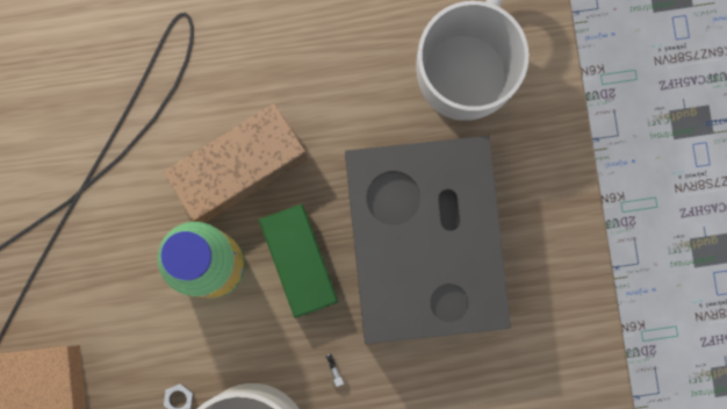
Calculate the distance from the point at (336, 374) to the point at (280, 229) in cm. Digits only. 11.2
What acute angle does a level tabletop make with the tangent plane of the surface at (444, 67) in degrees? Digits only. 0
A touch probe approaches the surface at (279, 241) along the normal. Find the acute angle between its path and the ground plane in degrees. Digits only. 90
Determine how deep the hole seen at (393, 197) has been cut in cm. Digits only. 0.8
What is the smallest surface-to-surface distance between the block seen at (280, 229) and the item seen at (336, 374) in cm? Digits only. 3.2
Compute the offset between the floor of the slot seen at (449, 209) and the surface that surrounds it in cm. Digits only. 2.0
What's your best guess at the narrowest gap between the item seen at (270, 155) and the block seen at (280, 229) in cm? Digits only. 2.1
